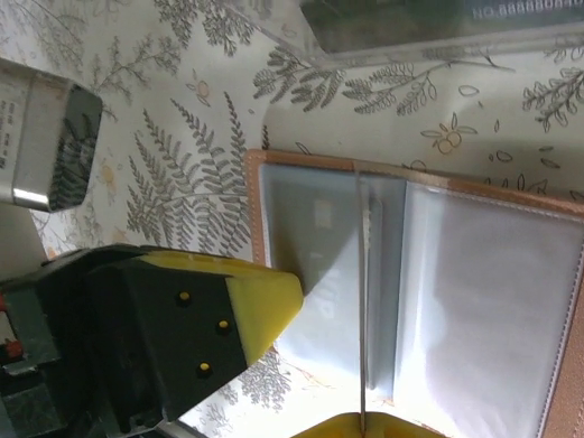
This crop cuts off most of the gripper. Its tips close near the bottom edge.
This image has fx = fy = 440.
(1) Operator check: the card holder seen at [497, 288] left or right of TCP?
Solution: Right
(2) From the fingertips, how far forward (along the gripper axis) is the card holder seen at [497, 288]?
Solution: Roughly 5.3 cm
